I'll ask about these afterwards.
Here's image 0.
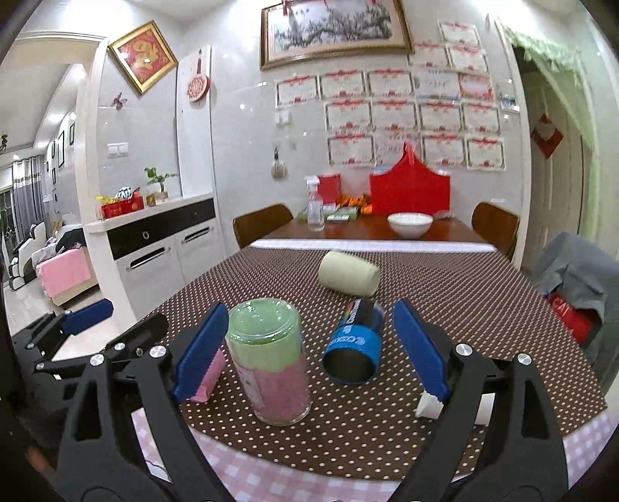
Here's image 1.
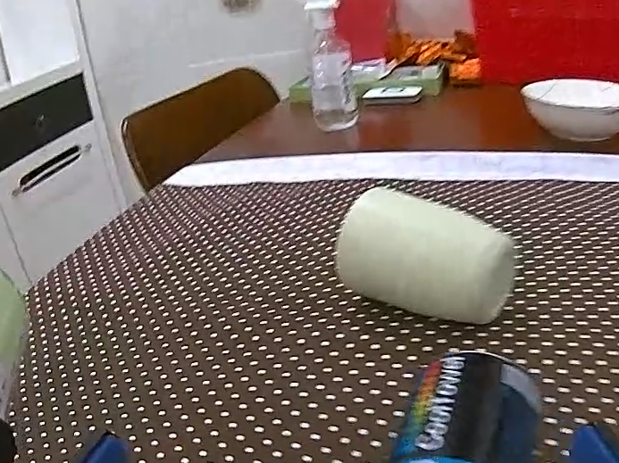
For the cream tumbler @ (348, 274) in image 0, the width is 7.6 cm.
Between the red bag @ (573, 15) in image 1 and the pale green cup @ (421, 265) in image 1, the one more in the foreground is the pale green cup.
